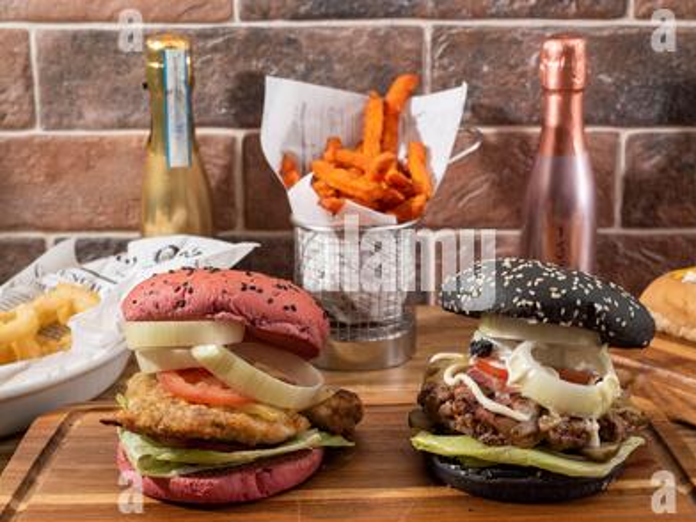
what length is the burger top bun near <549, 299>
Report lengths in mm. No need to be exact. Digits only.
=> 108
how long is the fried chicken patty near <226, 419> actually, not in the image
Report lengths in mm. No need to be exact. Digits only.
=> 123
What's the depth of the beef patty near <521, 432> in this frame? Report lengths in mm. No need to be exact. Digits only.
=> 884
